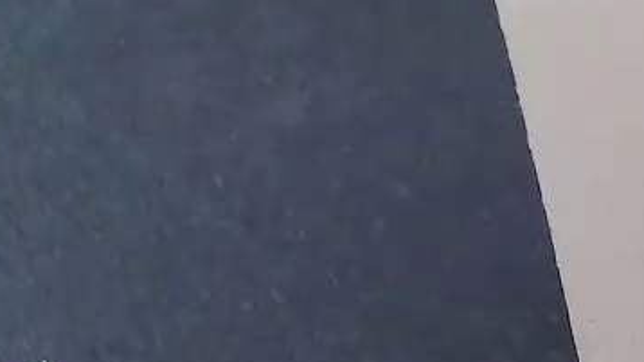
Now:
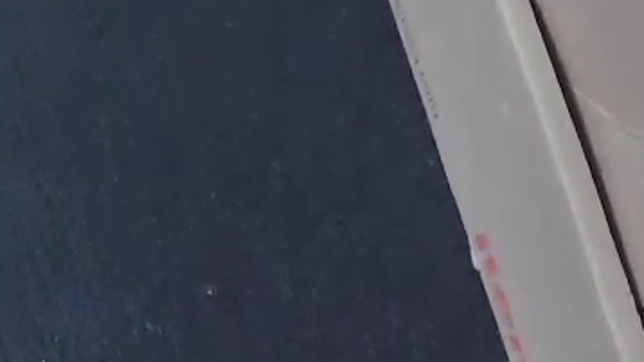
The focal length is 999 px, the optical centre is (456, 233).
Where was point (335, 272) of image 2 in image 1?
out of view
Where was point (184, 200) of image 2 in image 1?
out of view
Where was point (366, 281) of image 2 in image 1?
out of view
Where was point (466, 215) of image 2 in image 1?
out of view
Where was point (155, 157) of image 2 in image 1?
out of view
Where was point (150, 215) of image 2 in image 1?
out of view
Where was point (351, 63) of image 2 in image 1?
out of view
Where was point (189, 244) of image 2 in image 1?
out of view
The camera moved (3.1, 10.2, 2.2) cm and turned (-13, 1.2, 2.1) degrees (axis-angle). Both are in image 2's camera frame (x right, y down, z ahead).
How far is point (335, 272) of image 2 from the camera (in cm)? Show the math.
In image 1: out of view, so can't triangulate
Estimated depth ≈ 24.9 cm
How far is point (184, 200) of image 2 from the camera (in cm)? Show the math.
In image 1: out of view, so can't triangulate
Estimated depth ≈ 24.2 cm
